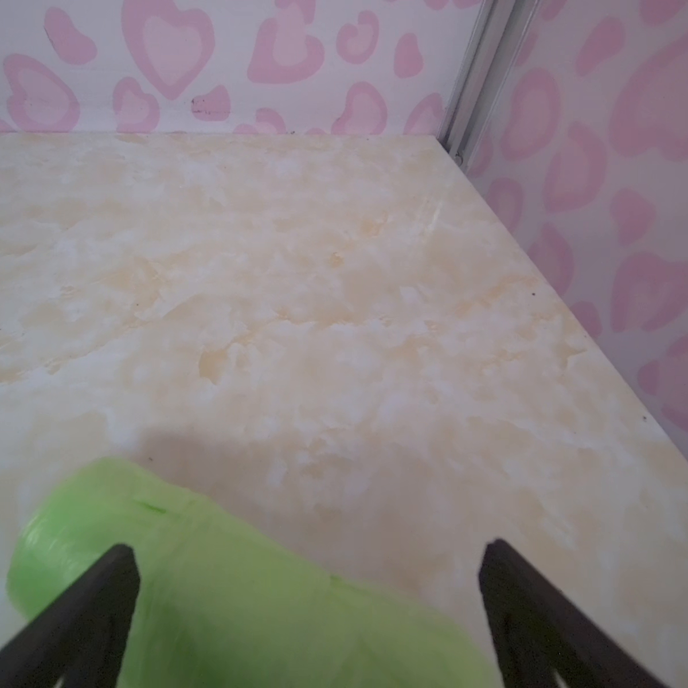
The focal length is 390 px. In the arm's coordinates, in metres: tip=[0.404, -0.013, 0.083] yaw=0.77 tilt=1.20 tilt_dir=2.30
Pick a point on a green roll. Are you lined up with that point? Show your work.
Green roll: at (245, 617)
Going straight down, the gripper lands at: (296, 589)
Gap right in the image ≈ -0.015 m
Gap up in the image ≈ -0.007 m
Image right, in the arm's axes = (cos(yaw), sin(yaw)) = (cos(0.77), sin(0.77)) = (0.718, 0.696)
Image up, in the arm's axes = (-sin(yaw), cos(yaw)) = (-0.696, 0.718)
Move = gap right × image right + gap up × image up = -0.015 × (0.718, 0.696) + (-0.007) × (-0.696, 0.718) = (-0.006, -0.015) m
Target = tip + move = (0.404, -0.013) + (-0.006, -0.015) = (0.398, -0.028) m
Distance to move = √((-0.006)² + (-0.015)²) = 0.016 m
Lined up (within 0.02 m)? 0.016 < 0.02, so yes
